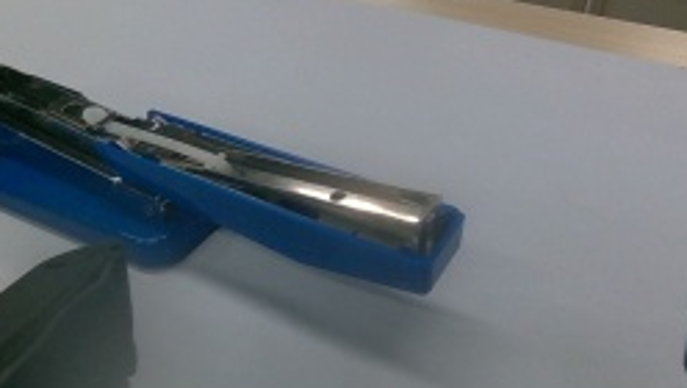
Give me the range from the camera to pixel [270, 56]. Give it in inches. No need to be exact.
About 12 inches
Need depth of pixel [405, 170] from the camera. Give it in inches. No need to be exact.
About 9 inches
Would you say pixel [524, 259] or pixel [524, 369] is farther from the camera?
Pixel [524, 259]
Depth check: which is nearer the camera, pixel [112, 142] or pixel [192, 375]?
Pixel [192, 375]
